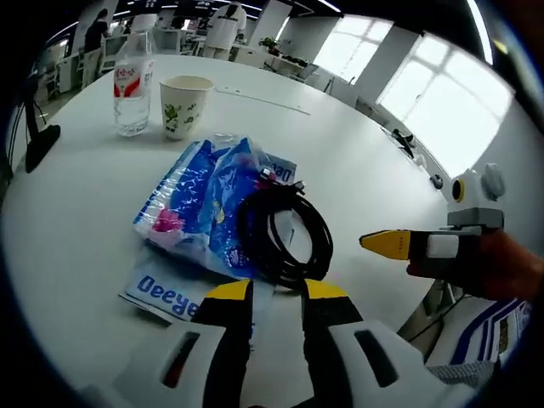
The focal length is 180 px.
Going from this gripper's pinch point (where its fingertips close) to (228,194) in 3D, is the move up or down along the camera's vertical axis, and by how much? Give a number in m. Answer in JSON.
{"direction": "up", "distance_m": 0.058}

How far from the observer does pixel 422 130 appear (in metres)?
1.712

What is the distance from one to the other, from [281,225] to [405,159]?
3.673 feet

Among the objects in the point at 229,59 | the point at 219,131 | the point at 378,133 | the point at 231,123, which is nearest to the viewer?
the point at 219,131

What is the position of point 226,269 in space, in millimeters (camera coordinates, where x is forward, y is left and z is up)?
(116, 36, -46)

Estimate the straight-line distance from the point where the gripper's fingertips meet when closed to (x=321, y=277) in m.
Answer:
0.064

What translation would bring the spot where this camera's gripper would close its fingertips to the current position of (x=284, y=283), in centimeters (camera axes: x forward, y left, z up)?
(2.0, -0.8, -1.9)

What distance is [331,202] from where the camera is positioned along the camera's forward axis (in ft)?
0.860

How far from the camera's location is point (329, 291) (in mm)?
88

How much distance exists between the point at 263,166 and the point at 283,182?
0.034 metres

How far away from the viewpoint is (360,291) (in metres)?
0.181

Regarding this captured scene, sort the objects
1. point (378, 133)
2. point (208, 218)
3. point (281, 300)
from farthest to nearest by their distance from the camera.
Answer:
point (378, 133)
point (281, 300)
point (208, 218)

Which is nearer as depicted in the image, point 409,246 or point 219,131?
point 409,246

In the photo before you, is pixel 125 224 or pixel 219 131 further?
pixel 219 131

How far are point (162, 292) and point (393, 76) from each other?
3.303 meters

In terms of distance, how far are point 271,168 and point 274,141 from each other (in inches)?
4.81

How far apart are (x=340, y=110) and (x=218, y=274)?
3.016 feet

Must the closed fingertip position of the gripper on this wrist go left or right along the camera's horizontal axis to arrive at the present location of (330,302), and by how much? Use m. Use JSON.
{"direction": "right", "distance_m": 0.029}

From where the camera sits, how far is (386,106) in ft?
7.054

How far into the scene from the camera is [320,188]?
0.900 feet

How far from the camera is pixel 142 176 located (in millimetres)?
158

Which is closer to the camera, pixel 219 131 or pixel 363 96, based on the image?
pixel 219 131

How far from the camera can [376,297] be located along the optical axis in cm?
18.5

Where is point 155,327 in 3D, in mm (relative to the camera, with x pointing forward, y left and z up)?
(86, 93, -94)

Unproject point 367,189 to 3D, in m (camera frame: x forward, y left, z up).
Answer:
(0.346, -0.190, 0.027)

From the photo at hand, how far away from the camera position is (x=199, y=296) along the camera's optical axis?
11.0 cm

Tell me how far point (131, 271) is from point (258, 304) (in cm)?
11.0
